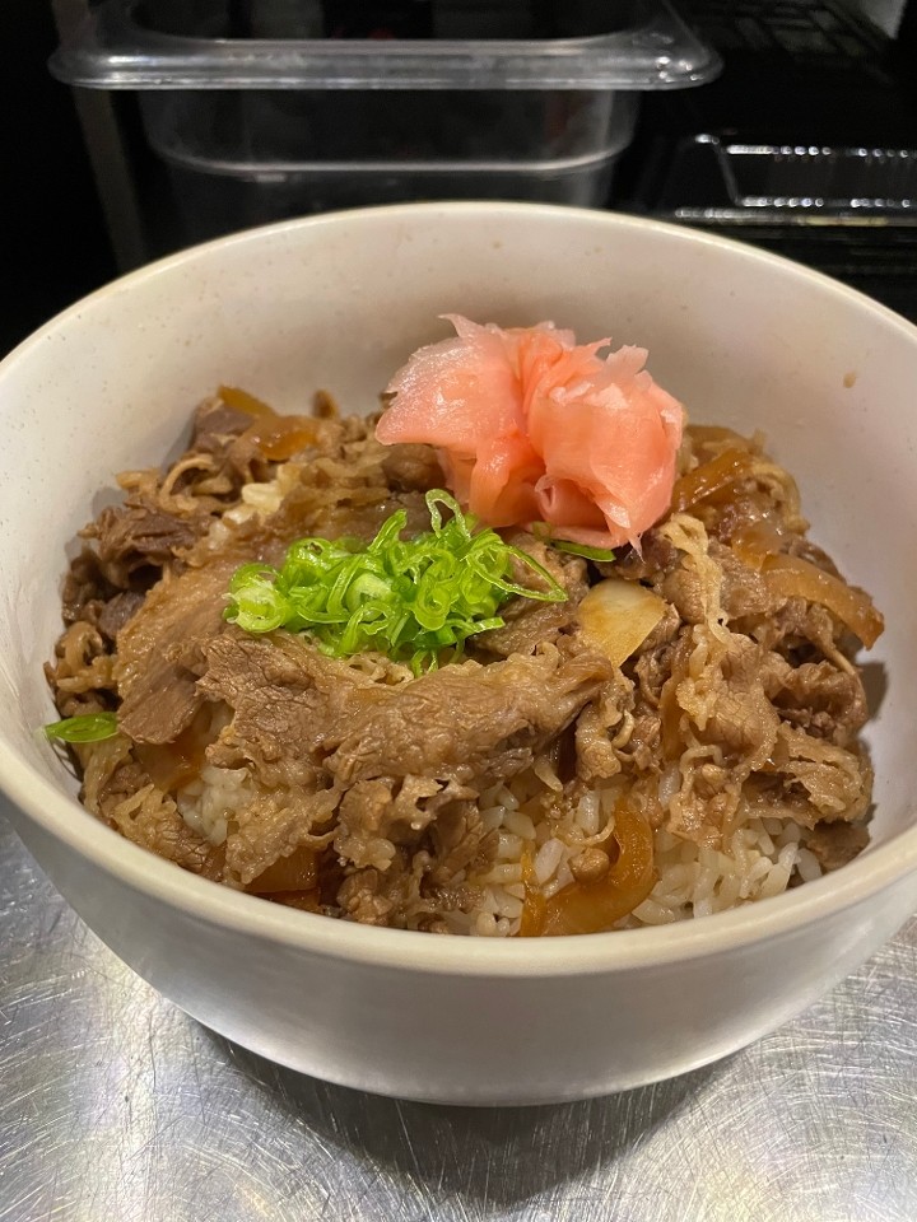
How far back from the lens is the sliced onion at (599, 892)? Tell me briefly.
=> Close to 234 mm.
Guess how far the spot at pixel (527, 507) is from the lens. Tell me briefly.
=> It's about 265 mm away.
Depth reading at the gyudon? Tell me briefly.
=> Estimated at 245 mm.
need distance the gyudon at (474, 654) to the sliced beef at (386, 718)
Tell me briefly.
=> Looks like 31 mm.
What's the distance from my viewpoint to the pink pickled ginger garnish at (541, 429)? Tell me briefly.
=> It's 261 mm away.
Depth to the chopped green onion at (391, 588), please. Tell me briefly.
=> That's 244 mm.
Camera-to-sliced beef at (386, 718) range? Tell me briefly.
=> Roughly 219 mm.
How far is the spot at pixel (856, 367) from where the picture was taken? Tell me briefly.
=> Close to 279 mm.
